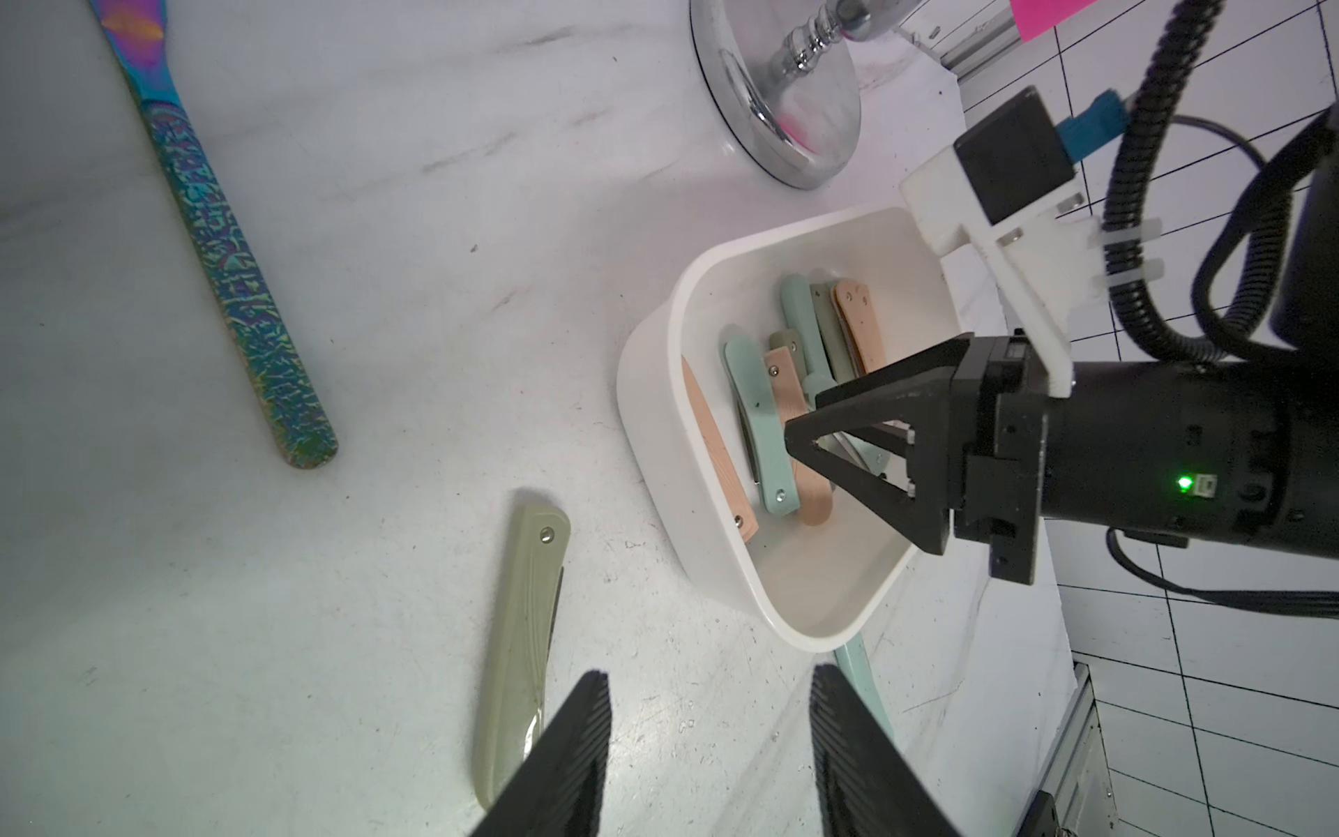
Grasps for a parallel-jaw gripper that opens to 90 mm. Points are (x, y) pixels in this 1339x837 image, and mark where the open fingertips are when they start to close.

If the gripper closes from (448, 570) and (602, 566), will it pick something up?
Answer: No

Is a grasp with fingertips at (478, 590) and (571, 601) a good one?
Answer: Yes

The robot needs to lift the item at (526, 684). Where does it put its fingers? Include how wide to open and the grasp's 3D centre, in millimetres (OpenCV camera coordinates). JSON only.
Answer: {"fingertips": [[459, 639], [574, 637]], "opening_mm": 44, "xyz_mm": [-65, 77, 177]}

